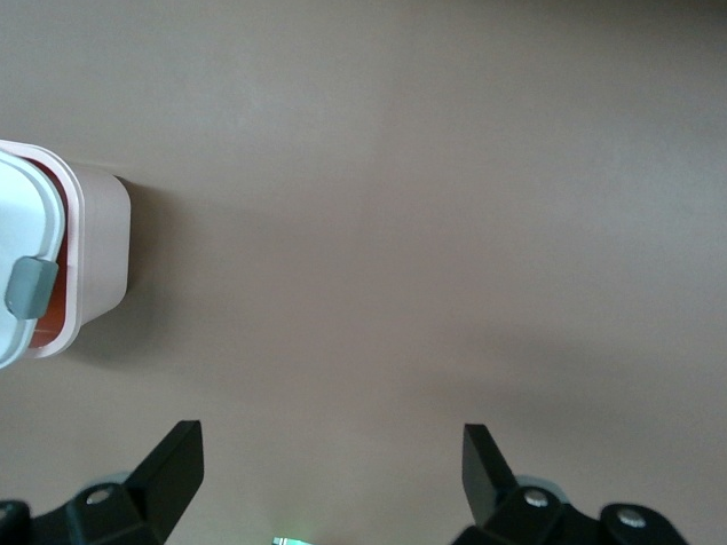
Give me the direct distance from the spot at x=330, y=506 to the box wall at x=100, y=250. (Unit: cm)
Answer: Somewhere around 48.0 cm.
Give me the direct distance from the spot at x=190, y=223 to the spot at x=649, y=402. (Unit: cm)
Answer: Somewhere around 67.3 cm.
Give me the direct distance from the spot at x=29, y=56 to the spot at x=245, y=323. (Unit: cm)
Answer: Somewhere around 45.2 cm.
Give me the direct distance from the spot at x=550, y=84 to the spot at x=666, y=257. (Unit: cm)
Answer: Somewhere around 26.7 cm.
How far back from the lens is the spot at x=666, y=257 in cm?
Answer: Looks like 56.3 cm.
